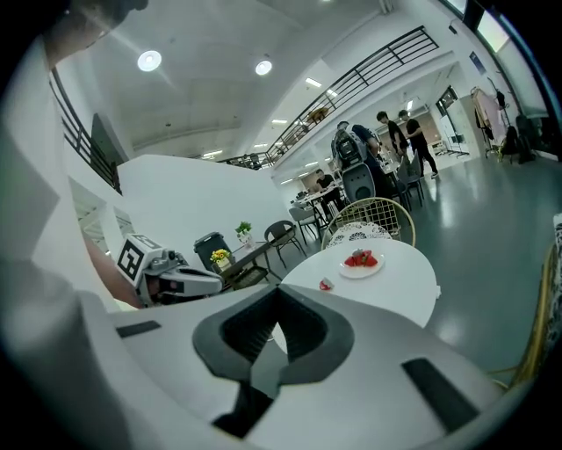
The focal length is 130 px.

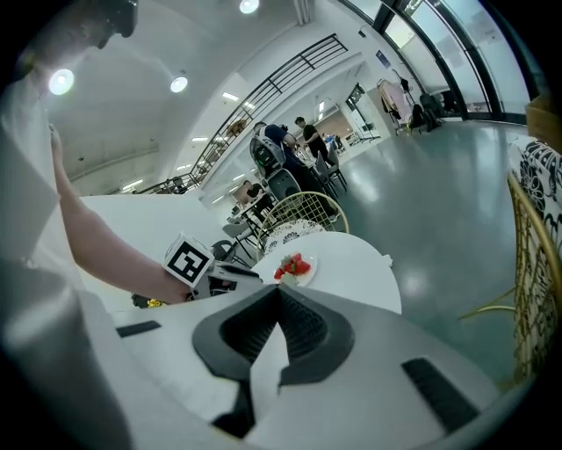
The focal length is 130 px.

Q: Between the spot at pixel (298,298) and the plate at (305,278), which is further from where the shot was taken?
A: The plate at (305,278)
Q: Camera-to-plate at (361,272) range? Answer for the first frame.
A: 0.34 m
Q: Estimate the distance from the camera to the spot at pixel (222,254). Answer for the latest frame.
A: 2.09 m
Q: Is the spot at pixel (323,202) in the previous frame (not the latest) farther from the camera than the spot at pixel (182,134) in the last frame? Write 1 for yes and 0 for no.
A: 0
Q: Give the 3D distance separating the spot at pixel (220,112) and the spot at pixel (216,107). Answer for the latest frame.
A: 0.27 m
